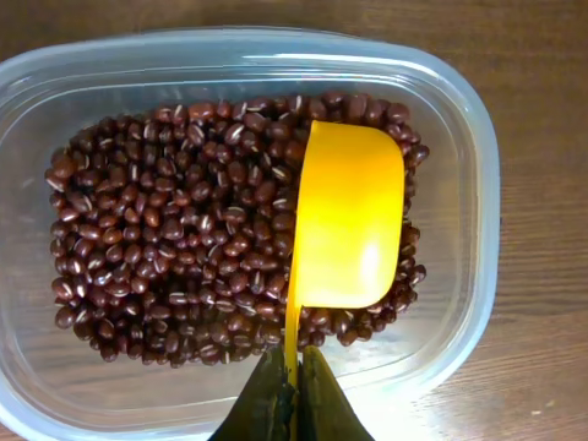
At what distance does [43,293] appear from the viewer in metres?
0.17

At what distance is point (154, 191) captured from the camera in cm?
14.0

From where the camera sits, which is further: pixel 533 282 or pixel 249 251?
pixel 533 282

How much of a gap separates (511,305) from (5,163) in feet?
0.86

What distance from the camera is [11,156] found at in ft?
0.53

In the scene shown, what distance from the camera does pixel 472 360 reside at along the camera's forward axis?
0.23 meters

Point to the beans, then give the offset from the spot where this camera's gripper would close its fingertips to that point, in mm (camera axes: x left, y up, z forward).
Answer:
(180, 233), offset (41, 30, 46)

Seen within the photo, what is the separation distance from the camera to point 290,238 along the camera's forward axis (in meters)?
0.14

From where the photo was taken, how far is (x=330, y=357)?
207 millimetres

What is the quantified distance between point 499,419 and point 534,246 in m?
0.11

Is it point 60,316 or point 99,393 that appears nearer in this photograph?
point 60,316

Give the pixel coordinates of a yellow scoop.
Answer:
[347, 214]

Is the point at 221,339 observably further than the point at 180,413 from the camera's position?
No

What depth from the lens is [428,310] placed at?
8.51 inches

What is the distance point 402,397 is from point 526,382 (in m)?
0.08

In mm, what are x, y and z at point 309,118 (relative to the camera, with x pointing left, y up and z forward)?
(-5, 37, 142)

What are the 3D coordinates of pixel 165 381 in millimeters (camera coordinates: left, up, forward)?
(62, -78, 191)

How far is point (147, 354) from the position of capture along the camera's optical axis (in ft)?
0.48

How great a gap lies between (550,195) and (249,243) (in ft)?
0.60
